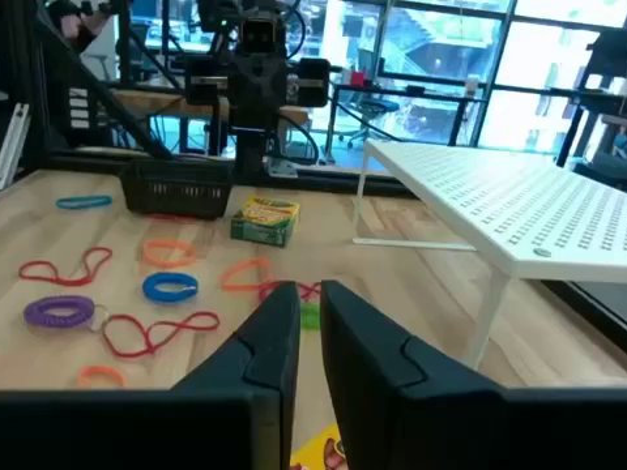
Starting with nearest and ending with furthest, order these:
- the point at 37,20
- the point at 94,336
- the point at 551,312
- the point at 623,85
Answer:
the point at 94,336, the point at 551,312, the point at 37,20, the point at 623,85

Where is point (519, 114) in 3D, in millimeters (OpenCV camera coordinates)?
(1933, -1142, 4176)

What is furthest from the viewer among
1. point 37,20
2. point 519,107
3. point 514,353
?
point 519,107

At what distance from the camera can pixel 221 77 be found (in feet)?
1.77

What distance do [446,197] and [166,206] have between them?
37.4 cm

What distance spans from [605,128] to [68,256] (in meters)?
4.20

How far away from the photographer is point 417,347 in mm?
73

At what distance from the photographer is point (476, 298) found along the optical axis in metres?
0.49

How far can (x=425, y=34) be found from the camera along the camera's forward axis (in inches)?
153.22

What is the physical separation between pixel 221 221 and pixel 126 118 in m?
0.26

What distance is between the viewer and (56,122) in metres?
0.70

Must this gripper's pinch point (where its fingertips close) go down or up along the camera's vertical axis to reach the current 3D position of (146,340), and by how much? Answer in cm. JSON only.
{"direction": "down", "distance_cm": 6.8}

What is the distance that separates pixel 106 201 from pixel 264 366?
23.72 inches

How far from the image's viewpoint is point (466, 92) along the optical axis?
409.0cm

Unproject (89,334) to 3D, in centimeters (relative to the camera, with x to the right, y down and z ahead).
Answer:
(-18.3, 8.2, 33.2)

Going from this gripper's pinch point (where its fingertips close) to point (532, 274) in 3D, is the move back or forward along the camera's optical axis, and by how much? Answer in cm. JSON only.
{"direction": "forward", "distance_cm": 14.1}

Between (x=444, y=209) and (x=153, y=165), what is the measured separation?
512 mm

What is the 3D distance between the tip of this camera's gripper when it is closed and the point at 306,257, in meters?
0.41

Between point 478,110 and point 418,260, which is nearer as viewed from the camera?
point 418,260

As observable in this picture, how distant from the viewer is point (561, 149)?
3852 mm

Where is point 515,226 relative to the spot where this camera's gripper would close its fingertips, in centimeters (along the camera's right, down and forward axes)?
(13.4, -2.4, 18.8)

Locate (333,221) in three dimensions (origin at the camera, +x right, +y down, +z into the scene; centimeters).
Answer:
(2.9, -2.1, 64.1)

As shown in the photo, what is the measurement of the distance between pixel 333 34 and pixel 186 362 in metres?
4.00

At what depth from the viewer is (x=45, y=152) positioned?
67.4 cm

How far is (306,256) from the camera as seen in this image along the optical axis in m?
0.52

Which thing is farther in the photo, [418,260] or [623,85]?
[623,85]

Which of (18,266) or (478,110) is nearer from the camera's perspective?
(18,266)
